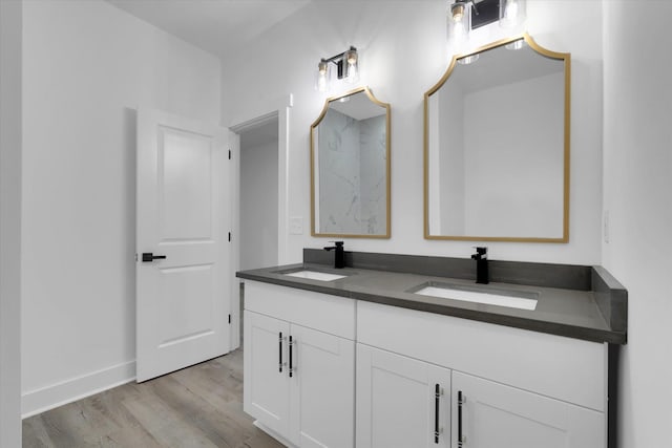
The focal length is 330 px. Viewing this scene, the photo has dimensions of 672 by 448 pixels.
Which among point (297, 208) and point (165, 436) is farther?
point (297, 208)

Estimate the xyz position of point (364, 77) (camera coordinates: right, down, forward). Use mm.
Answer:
(174, -887, 1994)

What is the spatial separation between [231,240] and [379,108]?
1.76 meters

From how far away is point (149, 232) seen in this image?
94.0 inches

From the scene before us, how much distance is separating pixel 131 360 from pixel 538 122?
2.96m

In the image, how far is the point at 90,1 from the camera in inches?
87.9

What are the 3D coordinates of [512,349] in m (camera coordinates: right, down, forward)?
(0.52, 0.37, 0.96)

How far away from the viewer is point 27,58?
1989 mm

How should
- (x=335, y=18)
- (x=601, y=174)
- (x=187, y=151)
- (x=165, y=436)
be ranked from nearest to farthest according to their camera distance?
1. (x=601, y=174)
2. (x=165, y=436)
3. (x=335, y=18)
4. (x=187, y=151)

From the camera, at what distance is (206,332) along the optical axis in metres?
2.72

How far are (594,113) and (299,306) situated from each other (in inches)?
57.1

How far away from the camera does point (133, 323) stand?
247 centimetres

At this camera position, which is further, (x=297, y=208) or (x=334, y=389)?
(x=297, y=208)

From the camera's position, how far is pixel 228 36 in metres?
2.66

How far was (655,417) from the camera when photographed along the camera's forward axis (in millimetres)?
567

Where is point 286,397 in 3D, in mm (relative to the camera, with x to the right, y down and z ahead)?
(-236, 821, 1565)

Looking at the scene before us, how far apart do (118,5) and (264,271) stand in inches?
86.4

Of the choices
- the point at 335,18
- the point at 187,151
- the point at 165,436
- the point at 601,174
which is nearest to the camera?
the point at 601,174

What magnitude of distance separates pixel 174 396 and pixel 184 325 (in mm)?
558

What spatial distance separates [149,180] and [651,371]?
8.83ft

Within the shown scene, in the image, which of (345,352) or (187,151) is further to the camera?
(187,151)

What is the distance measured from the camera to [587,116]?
131 cm

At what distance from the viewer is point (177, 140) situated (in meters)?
2.57
